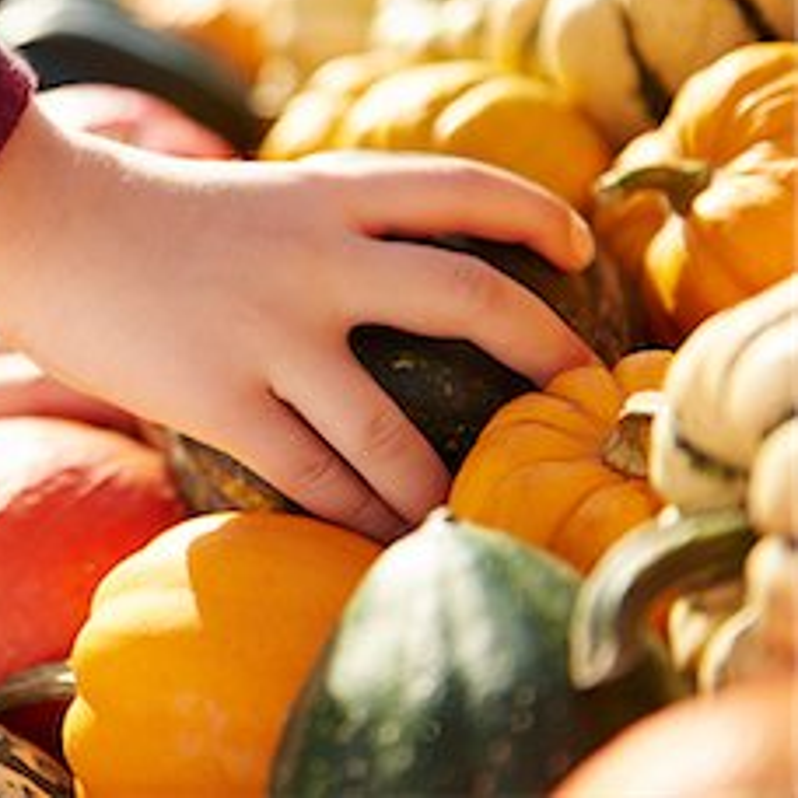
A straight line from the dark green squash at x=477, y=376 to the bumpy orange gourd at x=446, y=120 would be 115 mm long.
